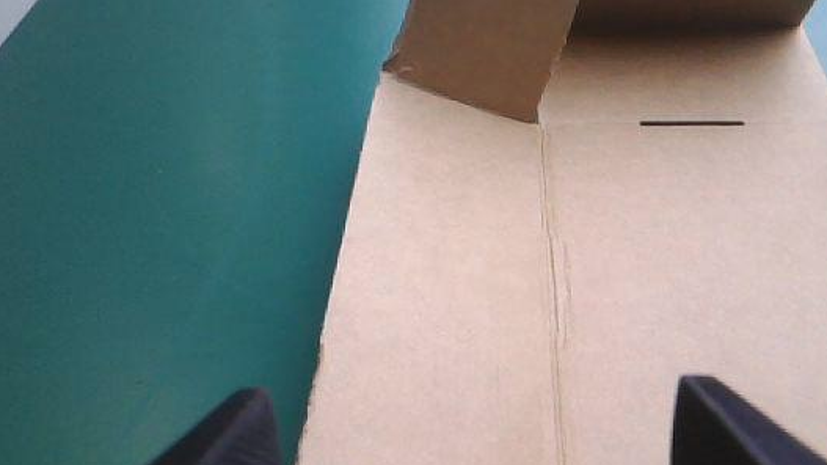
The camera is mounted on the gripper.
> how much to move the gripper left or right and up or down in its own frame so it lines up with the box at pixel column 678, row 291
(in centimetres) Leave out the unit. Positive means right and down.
9.7, 7.8
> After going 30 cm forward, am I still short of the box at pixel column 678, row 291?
No.
